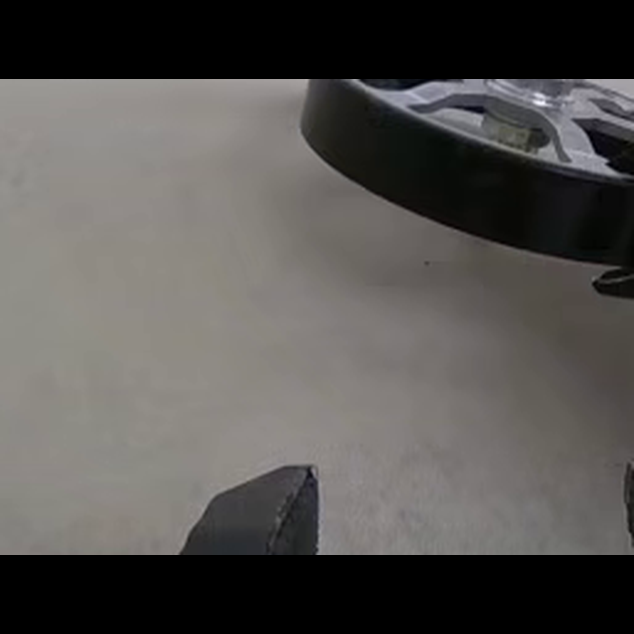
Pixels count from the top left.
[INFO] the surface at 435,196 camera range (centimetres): 14.9
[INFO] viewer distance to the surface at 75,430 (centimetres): 13.0
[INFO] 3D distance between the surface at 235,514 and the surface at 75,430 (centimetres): 4.1
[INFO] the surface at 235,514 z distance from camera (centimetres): 9.7
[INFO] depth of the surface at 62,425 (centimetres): 13.0
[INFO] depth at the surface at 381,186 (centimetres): 15.5
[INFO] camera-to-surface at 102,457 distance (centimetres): 12.7
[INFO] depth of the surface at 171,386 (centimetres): 13.8
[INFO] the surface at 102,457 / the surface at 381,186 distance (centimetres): 6.1
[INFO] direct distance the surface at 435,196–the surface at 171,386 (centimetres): 4.9
